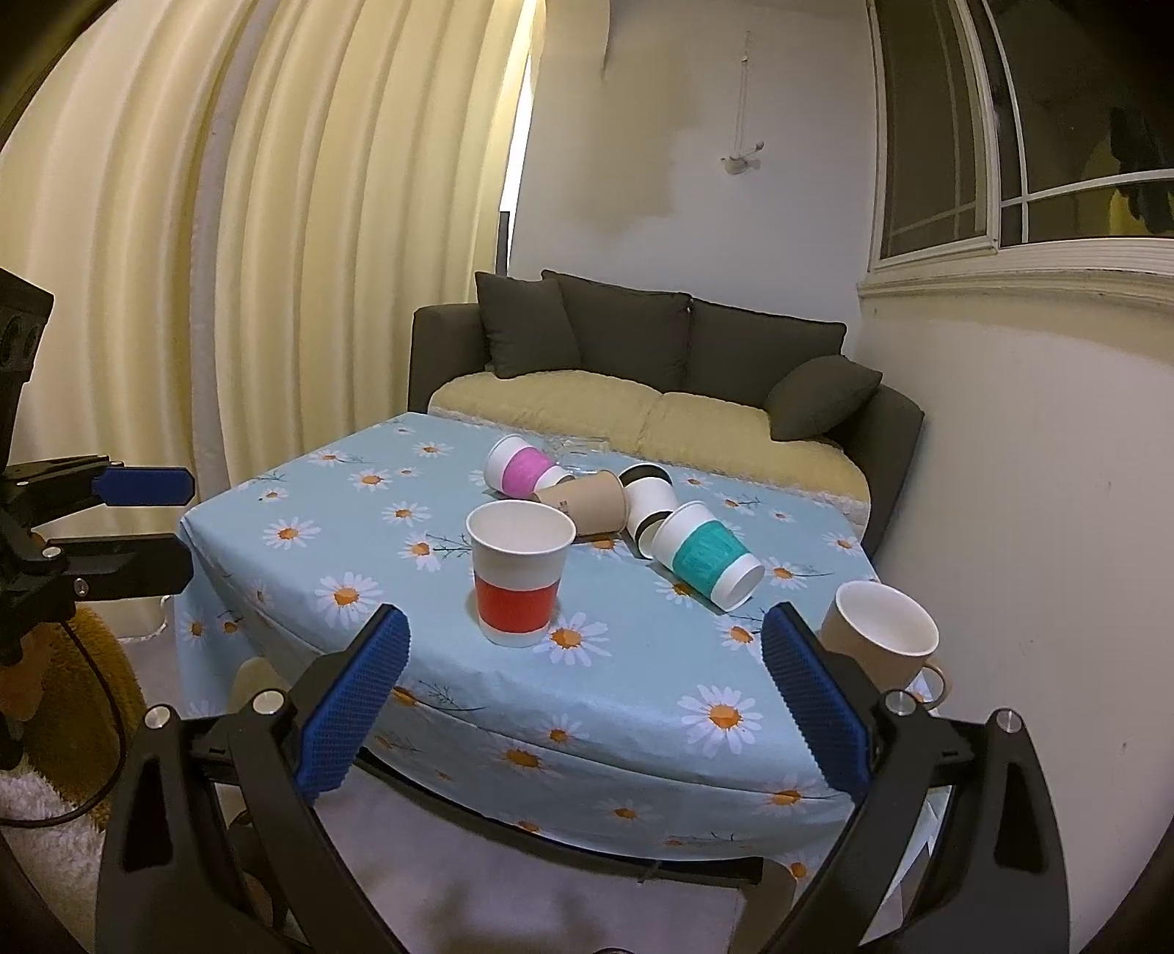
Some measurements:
Input: To bring the beige mug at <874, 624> horizontally closer to the brown cup at <593, 501>, is moving it leftward in the image the wrong way?
Output: no
Input: Is pulling the beige mug to the left in the photo a way to move it away from the teal-banded cup at <695, 544>?
Output: no
Input: Would a student be correct in claiming the camera is closer to the brown cup at <593, 501> than to the beige mug?
Output: no
Input: If this scene were split into depth-ordered layers for compositing, would the layer for the beige mug sit below the layer for the brown cup at <593, 501>?
Output: no
